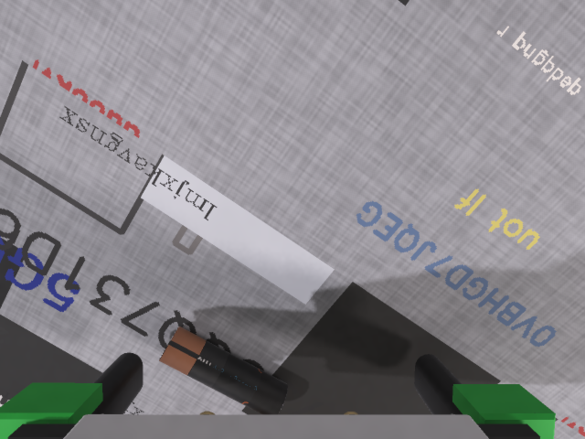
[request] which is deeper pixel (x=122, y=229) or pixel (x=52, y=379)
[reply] pixel (x=52, y=379)
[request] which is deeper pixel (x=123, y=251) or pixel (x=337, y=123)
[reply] pixel (x=123, y=251)
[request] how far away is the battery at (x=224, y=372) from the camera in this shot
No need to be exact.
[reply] 142 millimeters
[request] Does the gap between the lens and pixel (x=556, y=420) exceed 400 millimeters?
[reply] no
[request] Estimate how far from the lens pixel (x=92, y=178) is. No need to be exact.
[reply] 134 millimeters
